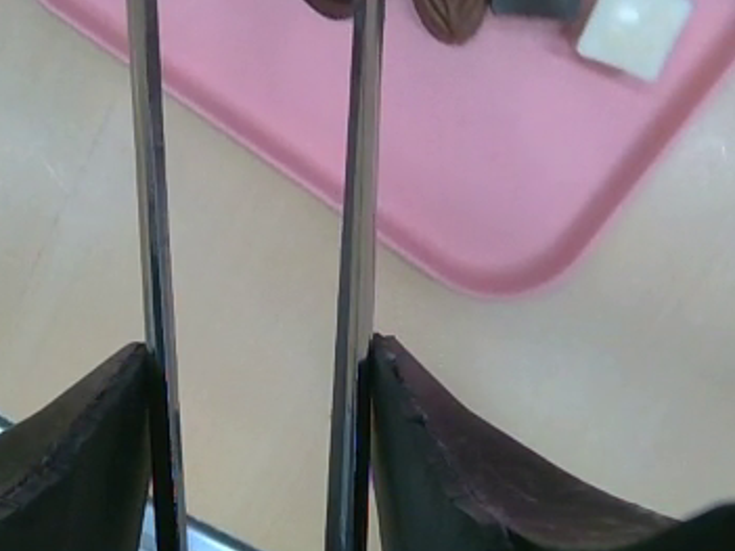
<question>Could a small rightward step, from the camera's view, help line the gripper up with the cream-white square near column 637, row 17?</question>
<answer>Yes.</answer>
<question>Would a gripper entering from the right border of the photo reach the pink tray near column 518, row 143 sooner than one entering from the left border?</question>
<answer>Yes.</answer>
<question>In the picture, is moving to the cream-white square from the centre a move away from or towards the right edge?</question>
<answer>Towards.</answer>
